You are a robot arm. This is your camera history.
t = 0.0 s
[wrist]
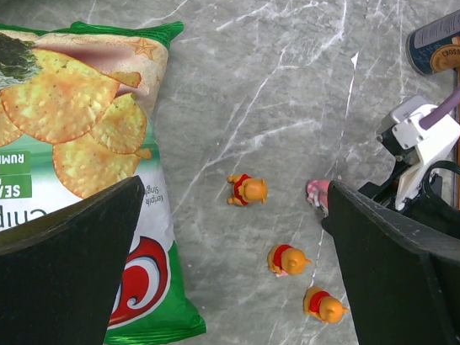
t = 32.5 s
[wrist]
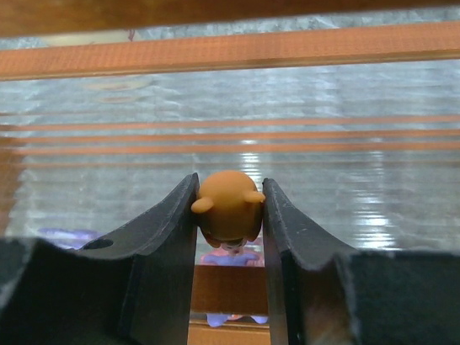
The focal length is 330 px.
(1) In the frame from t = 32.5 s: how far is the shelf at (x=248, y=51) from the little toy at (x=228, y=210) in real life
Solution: ~3.8 inches.
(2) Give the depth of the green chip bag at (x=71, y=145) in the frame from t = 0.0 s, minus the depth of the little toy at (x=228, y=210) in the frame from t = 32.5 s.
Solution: 3.7 inches.
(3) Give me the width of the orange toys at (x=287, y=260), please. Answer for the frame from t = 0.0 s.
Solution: ~1.1 inches.
